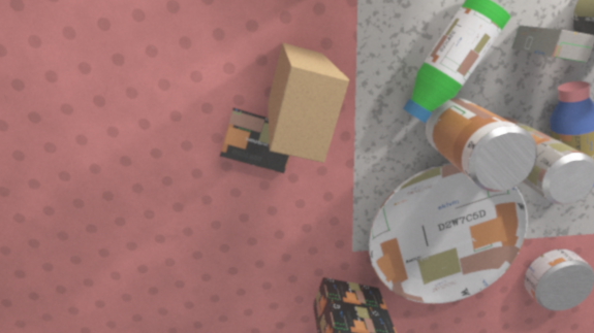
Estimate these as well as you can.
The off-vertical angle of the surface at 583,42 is 90 degrees.
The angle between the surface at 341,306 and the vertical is 0 degrees.
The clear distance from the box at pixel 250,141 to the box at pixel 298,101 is 0.6 in.
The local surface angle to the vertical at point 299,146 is 90 degrees.
